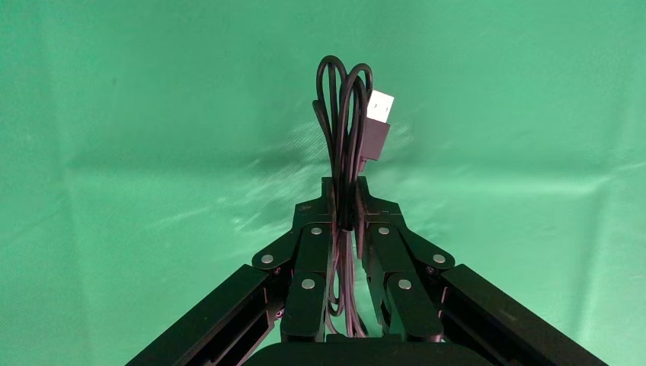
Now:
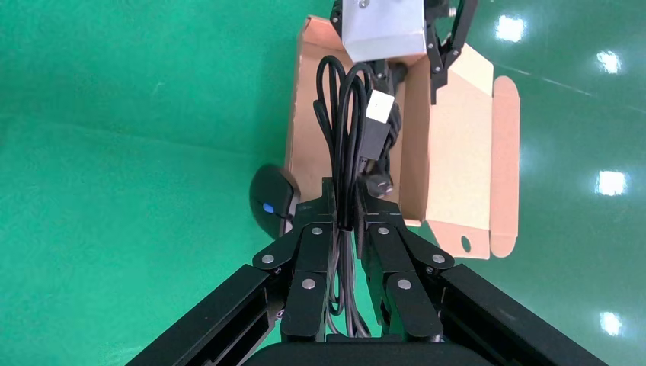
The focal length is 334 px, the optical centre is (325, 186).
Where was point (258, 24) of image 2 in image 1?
out of view
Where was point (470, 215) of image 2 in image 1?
out of view
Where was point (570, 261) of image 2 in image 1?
out of view
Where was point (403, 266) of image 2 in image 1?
on the gripper
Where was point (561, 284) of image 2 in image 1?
out of view
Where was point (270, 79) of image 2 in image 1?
out of view
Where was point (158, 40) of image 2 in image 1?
out of view
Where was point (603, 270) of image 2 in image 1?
out of view
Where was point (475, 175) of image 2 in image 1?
out of view
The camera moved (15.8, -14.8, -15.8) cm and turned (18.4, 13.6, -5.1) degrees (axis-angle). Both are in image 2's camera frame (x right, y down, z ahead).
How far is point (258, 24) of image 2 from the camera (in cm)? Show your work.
In image 1: out of view, so can't triangulate
Depth: about 43.9 cm
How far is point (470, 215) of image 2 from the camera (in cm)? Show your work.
In image 1: out of view, so can't triangulate
Depth: about 51.2 cm
